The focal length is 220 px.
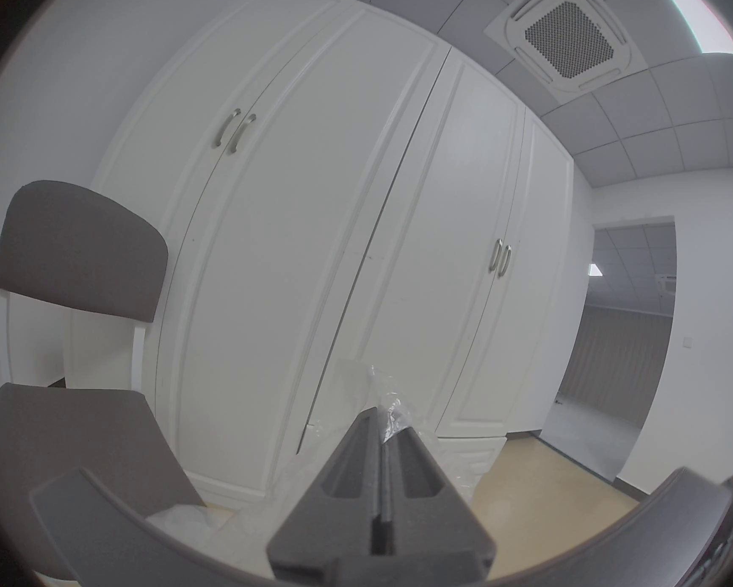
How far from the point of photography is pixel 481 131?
0.561 meters

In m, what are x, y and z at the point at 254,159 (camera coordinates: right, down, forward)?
(-0.255, -0.303, 0.421)

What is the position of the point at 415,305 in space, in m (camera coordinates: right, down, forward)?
(0.124, 0.030, 0.546)

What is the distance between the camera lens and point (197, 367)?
422mm

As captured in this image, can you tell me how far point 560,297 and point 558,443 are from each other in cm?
159.1

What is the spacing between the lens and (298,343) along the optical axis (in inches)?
18.88

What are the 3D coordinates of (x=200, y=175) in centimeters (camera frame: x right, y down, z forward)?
(-37.7, -26.8, 39.2)

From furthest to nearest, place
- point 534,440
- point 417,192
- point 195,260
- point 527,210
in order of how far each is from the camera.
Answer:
1. point 534,440
2. point 527,210
3. point 417,192
4. point 195,260

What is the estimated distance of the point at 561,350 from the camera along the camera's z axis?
1599mm

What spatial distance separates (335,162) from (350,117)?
0.467 feet

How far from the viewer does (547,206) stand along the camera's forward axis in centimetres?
65.9

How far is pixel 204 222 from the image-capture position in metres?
0.407

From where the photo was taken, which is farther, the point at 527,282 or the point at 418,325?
the point at 527,282

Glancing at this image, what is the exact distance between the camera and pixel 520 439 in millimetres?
1549

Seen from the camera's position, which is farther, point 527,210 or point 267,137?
point 527,210

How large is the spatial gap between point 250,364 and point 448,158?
0.740 metres

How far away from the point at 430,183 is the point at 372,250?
246mm

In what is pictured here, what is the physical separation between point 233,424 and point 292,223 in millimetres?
507

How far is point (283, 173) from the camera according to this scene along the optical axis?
441 millimetres

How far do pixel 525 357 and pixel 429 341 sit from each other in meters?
0.460

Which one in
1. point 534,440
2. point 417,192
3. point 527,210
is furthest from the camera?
point 534,440

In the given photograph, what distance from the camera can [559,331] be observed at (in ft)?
5.089

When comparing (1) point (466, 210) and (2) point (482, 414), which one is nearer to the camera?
(1) point (466, 210)
